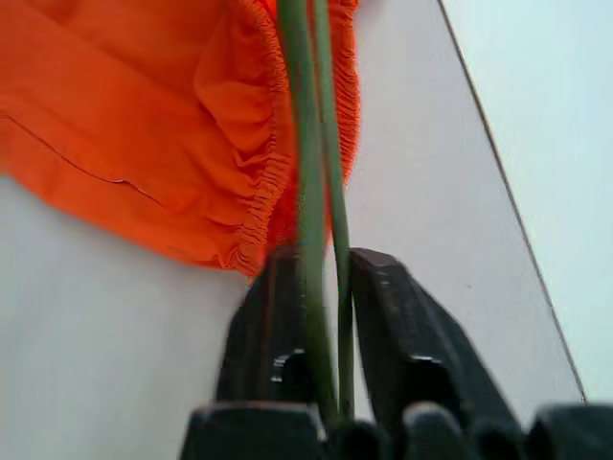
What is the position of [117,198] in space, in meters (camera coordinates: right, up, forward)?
(-0.077, 0.012, 0.156)

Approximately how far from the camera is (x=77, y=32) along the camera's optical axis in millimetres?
173

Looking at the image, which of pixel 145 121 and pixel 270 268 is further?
pixel 145 121

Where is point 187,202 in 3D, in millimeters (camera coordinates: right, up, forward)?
(-48, 11, 157)

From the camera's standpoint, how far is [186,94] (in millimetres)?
164

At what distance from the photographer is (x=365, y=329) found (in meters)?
0.077

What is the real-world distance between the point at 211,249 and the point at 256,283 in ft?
0.276

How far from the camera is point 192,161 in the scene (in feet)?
0.525

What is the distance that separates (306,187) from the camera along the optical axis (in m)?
0.091

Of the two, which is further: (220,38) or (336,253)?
(220,38)

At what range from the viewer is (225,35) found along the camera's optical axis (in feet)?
0.504

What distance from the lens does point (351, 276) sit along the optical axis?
87 millimetres

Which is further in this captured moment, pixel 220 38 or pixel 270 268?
pixel 220 38

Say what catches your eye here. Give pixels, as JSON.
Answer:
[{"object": "wire", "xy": [312, 144]}]

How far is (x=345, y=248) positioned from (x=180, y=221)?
8.9 cm

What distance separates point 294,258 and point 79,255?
0.123m

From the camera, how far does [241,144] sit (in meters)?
0.152

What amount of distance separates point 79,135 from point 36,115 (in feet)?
0.081
